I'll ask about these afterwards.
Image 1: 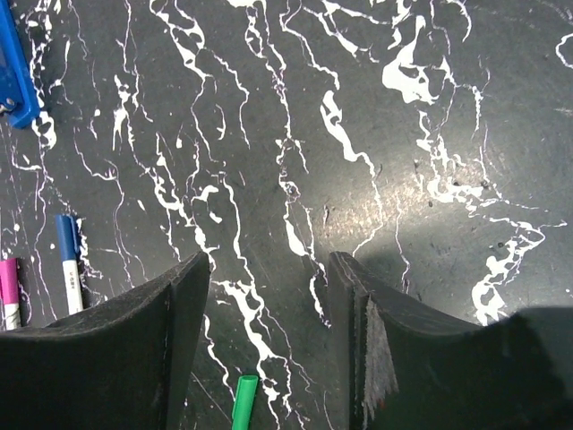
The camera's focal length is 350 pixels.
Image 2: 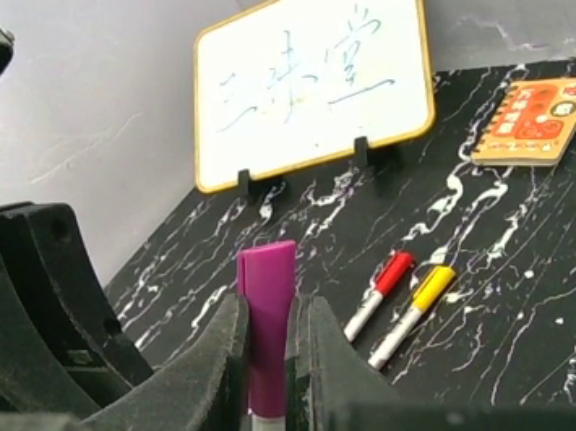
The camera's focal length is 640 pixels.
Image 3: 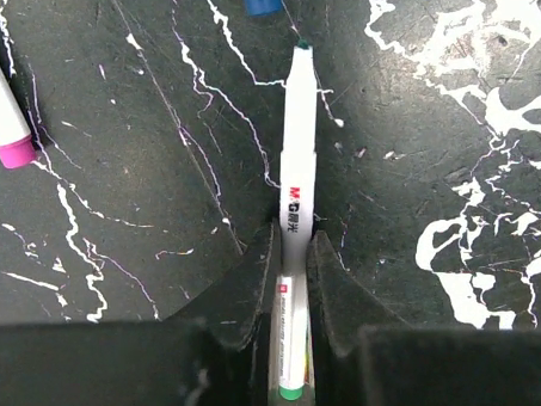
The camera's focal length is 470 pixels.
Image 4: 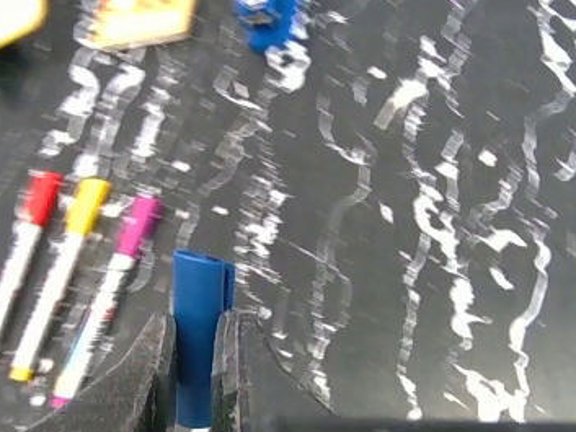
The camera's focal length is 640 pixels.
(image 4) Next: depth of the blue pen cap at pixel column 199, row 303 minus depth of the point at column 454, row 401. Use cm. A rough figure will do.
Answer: -16 cm.
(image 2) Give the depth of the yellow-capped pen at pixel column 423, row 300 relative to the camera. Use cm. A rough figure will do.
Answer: 46 cm.
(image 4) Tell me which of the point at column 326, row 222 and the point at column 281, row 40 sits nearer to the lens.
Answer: The point at column 326, row 222.
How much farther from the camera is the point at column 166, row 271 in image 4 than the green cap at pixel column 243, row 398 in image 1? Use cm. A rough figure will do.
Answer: 15 cm.
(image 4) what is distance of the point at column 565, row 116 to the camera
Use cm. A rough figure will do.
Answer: 35 cm.
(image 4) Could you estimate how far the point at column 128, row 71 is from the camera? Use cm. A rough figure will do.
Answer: 48 cm.
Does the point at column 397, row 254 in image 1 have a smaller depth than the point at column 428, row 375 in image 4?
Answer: Yes.
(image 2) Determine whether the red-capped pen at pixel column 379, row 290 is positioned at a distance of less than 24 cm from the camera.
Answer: No.
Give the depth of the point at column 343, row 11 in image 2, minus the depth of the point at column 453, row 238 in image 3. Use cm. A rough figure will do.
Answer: 53 cm.
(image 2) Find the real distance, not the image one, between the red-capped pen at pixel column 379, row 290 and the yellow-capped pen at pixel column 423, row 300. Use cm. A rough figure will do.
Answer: 4 cm.
